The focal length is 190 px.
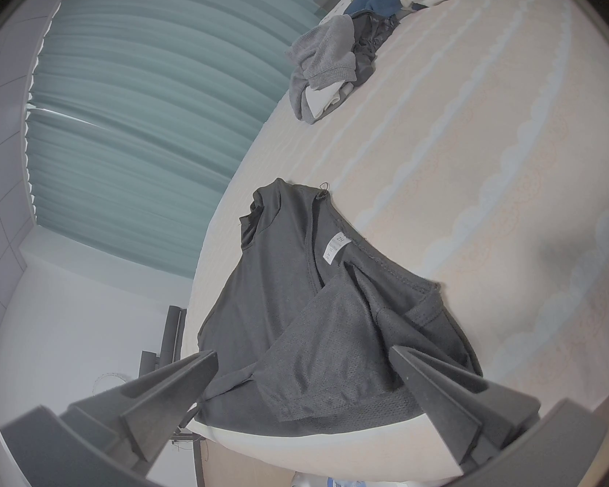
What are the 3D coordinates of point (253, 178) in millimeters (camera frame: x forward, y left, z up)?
(658, 184, 239)

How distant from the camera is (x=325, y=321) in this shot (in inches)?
5.78

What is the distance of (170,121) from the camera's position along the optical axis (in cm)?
112.3

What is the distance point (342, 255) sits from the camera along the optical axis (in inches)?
6.79

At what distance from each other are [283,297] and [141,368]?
8.052 feet

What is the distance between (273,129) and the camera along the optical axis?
750 millimetres

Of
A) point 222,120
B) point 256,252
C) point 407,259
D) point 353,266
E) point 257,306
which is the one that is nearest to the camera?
point 407,259

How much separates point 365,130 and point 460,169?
148 mm

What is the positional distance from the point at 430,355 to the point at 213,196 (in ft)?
6.381

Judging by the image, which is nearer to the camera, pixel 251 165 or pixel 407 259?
pixel 407 259

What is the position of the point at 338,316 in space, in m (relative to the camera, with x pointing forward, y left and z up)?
(0.139, -0.027, -0.056)

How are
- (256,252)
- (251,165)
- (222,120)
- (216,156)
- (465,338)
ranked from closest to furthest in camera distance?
(465,338)
(256,252)
(251,165)
(222,120)
(216,156)

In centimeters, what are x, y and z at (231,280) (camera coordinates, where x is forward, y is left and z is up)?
(41.3, 16.8, -8.5)

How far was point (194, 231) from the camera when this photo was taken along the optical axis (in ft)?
6.329

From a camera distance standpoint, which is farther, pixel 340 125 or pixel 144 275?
pixel 144 275

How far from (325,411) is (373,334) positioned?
0.072 meters

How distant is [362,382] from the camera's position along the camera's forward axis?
10.1 cm

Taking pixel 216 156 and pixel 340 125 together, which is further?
pixel 216 156

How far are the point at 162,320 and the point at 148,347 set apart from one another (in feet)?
1.265

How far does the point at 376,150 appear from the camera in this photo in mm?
198

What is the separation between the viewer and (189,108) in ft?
3.637

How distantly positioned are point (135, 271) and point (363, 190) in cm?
286.2

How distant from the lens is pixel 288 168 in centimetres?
39.1
